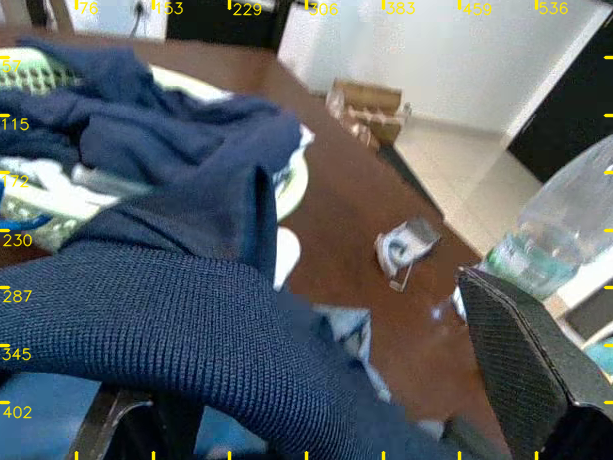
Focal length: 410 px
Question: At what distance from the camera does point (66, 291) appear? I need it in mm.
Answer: 76

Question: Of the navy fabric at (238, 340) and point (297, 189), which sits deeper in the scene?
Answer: point (297, 189)

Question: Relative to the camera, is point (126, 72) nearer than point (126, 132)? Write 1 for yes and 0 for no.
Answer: 0

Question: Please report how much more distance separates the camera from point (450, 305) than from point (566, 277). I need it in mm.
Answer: 97

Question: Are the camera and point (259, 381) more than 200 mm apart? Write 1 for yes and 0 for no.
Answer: 0

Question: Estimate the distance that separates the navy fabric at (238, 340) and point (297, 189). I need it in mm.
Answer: 303

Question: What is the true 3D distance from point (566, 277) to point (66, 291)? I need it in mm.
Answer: 372

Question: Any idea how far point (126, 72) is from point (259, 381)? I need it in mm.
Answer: 439

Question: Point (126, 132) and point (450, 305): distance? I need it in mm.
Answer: 361

